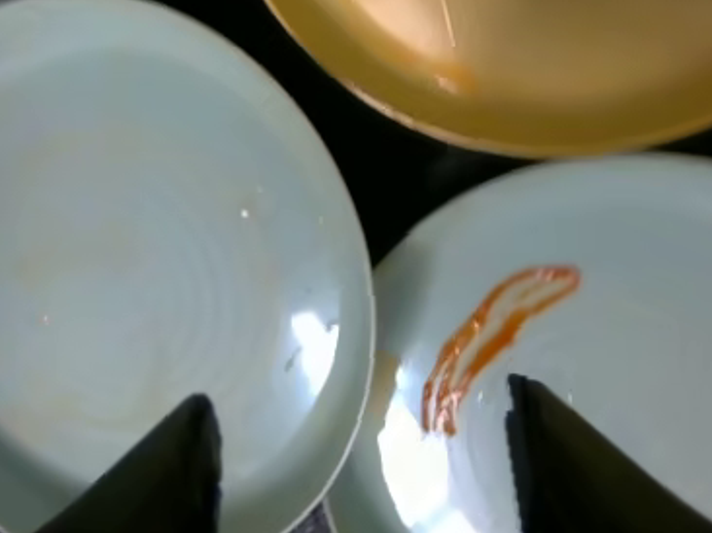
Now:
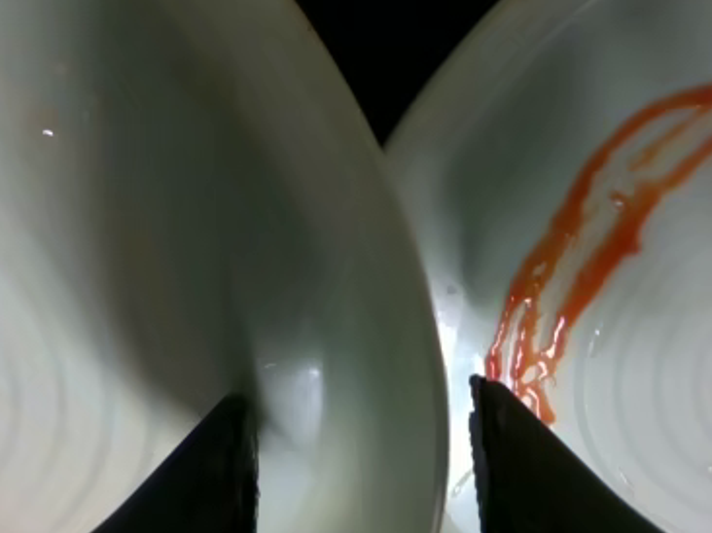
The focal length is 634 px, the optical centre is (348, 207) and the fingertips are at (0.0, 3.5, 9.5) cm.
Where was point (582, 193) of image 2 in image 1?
[489, 305]
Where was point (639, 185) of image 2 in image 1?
[517, 309]
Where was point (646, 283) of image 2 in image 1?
[513, 370]
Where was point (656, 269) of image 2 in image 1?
[519, 364]
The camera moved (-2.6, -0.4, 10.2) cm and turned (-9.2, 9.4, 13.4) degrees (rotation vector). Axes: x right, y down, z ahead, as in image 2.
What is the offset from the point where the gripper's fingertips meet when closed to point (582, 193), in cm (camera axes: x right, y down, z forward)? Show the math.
In image 1: (489, 305)
Lens distortion: small
Corrected for the turn = (489, 305) rotated by (9.2, -9.4, -13.4) degrees = (389, 180)
Parallax in x = 389 - 582 = -193 px
Pixels from centre = 389 - 348 = 41 px
Depth = (focal length · move right - pixels from centre · move ahead) / parallax = (634 · (-2.6) - 41 · 10.2) / (-193) = (-1648.4 - 418.2) / (-193) = -2066.6 / (-193) = 10.7 cm
Right of the camera = (x - centre x) · depth / focal length = (582 - 348) · 10.7 / 634 = 3.9 cm
Down from the camera = (y - centre y) · depth / focal length = (193 - 207) · 10.7 / 634 = -0.2 cm
Offset = (right, down, depth) - fingertips = (3.9, -0.2, 10.7) - (0.0, 3.5, 9.5) = (3.9, -3.7, 1.2) cm
If I closed now, would that point be between the fingertips? no
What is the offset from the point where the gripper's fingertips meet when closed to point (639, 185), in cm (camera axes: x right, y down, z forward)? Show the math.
In image 1: (517, 309)
Lens distortion: small
Corrected for the turn = (517, 309) rotated by (9.2, -9.4, -13.4) degrees = (416, 177)
Parallax in x = 416 - 639 = -223 px
Pixels from centre = 416 - 348 = 68 px
Depth = (focal length · move right - pixels from centre · move ahead) / parallax = (634 · (-2.6) - 68 · 10.2) / (-223) = (-1648.4 - 693.6) / (-223) = -2342 / (-223) = 10.5 cm
Right of the camera = (x - centre x) · depth / focal length = (639 - 348) · 10.5 / 634 = 4.8 cm
Down from the camera = (y - centre y) · depth / focal length = (185 - 207) · 10.5 / 634 = -0.4 cm
Offset = (right, down, depth) - fingertips = (4.8, -0.4, 10.5) - (0.0, 3.5, 9.5) = (4.8, -3.9, 1.0) cm
If I closed now, would that point be between the fingertips? no
